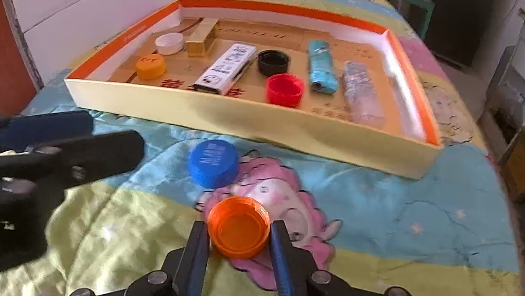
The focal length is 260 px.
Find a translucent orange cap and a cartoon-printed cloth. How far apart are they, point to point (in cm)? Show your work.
Translucent orange cap: at (239, 223), depth ~ 12.6 cm
Cartoon-printed cloth: at (436, 236), depth ~ 12.3 cm
Gap across the image ~ 12.7 cm
Depth gap = 12.6 - 12.3 = 0.3 cm
Straight-line distance = sqrt(gap across the image**2 + depth gap**2) = sqrt(12.7**2 + 0.3**2) = 12.7 cm
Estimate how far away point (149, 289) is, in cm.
7.2
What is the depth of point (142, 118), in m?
0.19
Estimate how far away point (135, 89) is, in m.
0.17
